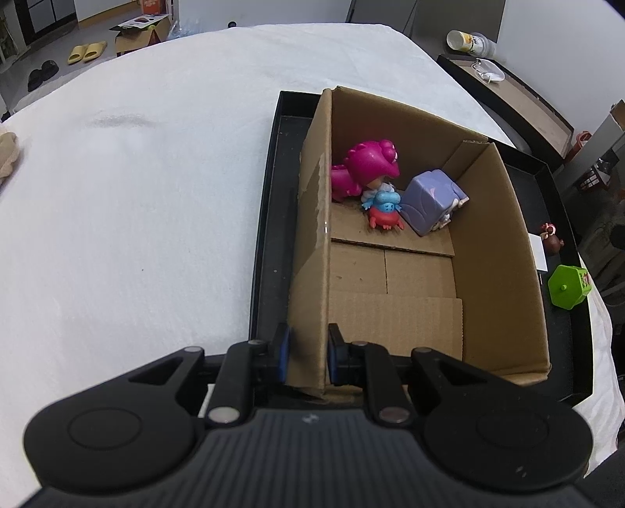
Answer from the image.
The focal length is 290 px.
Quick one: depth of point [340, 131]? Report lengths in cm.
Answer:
Approximately 20.1 cm.
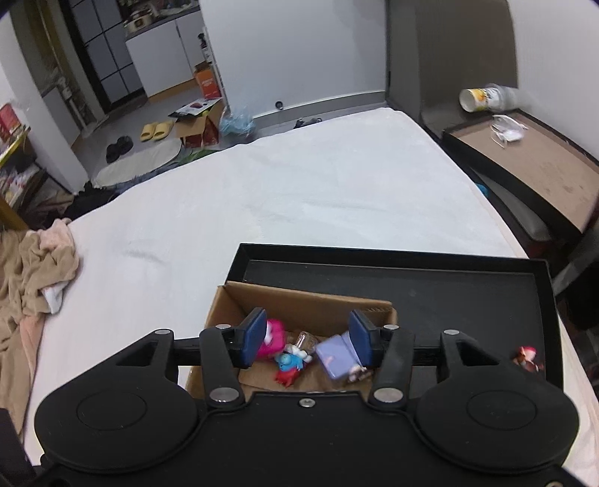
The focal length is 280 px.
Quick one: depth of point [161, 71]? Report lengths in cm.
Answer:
Approximately 180.7 cm.
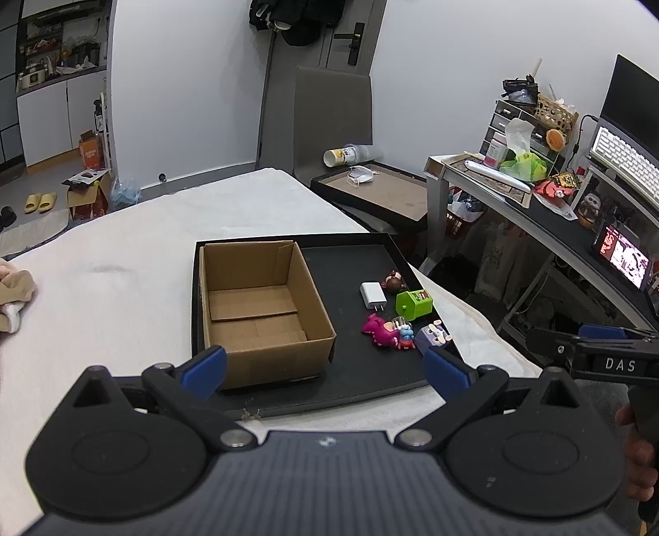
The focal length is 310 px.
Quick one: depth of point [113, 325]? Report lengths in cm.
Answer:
Approximately 39.7 cm.
